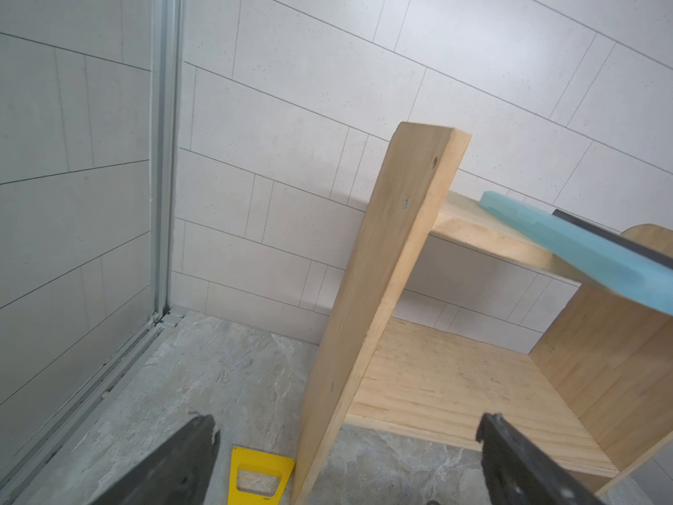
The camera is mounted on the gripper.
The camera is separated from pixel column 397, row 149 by 317 mm.
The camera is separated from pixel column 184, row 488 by 76 mm.
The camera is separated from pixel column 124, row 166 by 455 mm.
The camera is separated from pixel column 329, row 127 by 516 mm.
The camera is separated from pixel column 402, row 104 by 495 mm.
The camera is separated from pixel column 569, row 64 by 458 mm.
